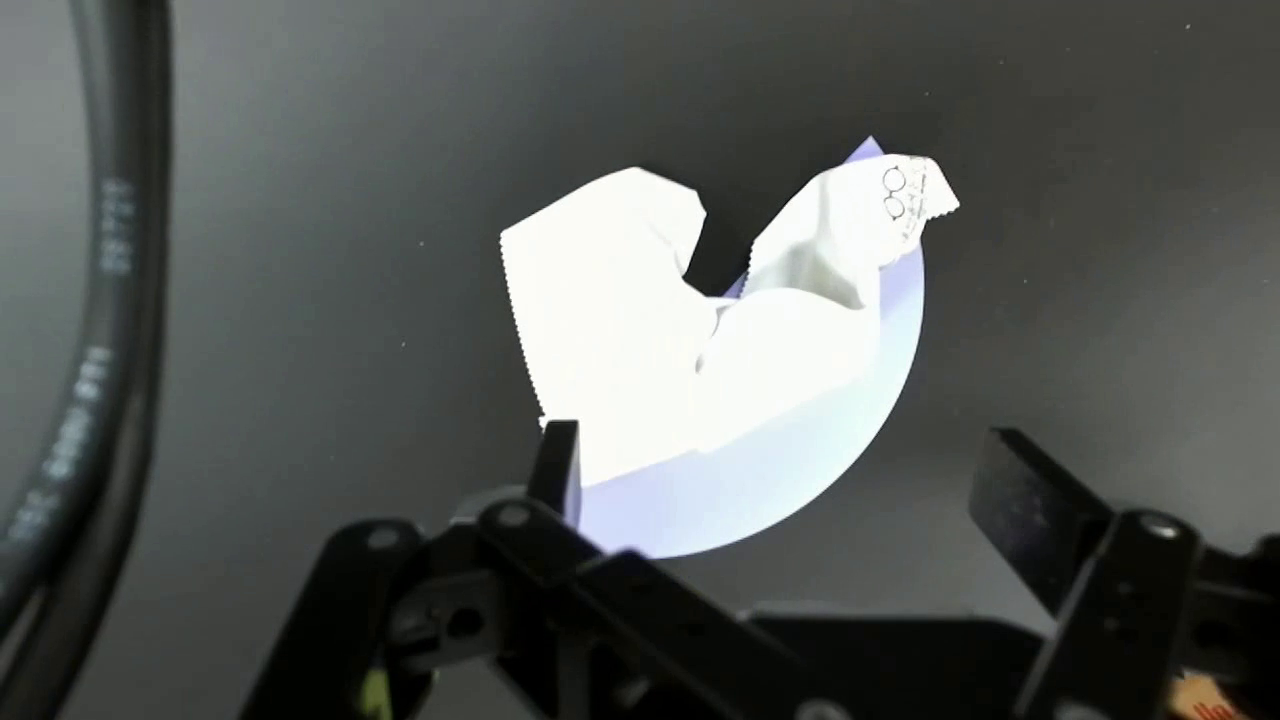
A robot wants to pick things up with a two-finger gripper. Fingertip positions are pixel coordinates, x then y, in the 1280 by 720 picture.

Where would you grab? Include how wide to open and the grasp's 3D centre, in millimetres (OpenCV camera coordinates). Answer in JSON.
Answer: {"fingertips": [[770, 243], [782, 417]], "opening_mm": 86, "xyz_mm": [59, -12, 327]}

